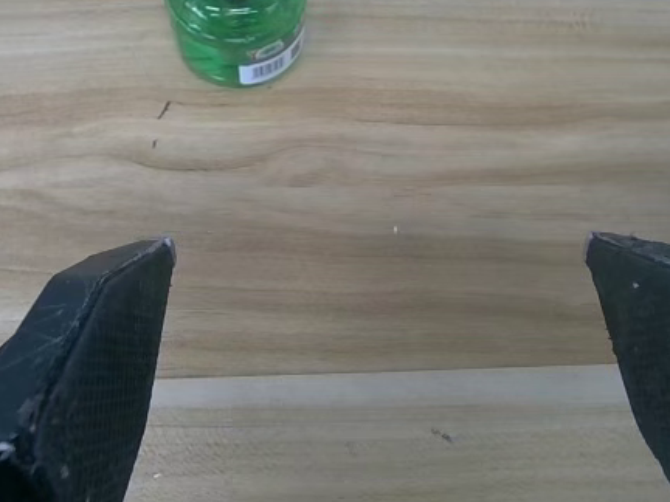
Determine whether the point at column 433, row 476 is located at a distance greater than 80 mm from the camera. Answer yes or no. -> Yes.
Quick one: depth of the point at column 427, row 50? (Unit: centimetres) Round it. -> About 22 cm.
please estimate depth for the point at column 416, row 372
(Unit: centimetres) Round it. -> About 19 cm.
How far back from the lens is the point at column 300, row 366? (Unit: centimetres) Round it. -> About 18 cm.
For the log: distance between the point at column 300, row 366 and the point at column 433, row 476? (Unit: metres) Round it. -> About 0.05 m.
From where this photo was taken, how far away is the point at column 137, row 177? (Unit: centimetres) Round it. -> About 20 cm.
